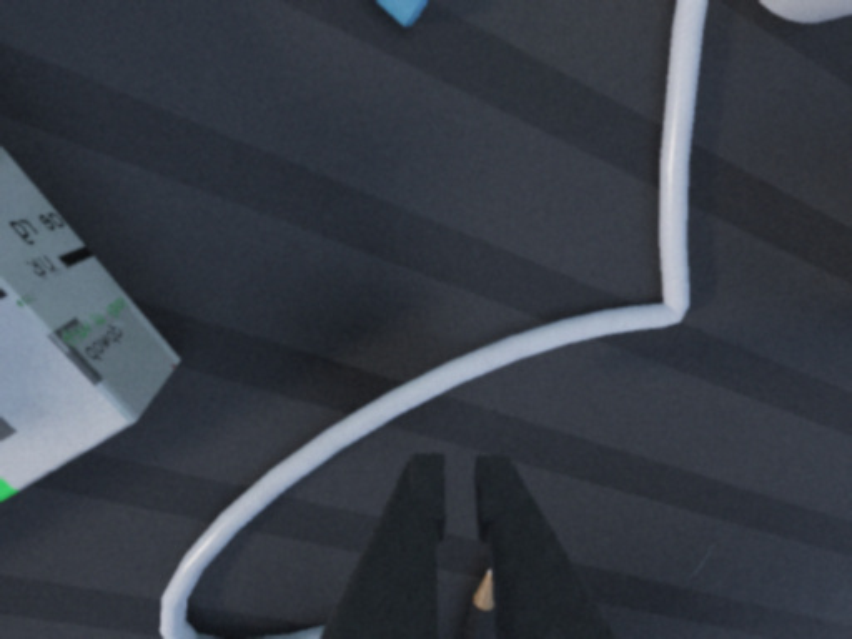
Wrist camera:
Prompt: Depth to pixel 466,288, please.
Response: 13.4 centimeters

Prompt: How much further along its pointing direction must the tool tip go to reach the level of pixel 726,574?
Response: 2.4 centimeters

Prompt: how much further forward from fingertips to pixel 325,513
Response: 1.3 centimeters

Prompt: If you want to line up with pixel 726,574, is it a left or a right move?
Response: right

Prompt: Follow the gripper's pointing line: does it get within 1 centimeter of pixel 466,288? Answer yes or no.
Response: no

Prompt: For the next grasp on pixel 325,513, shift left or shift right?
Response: left

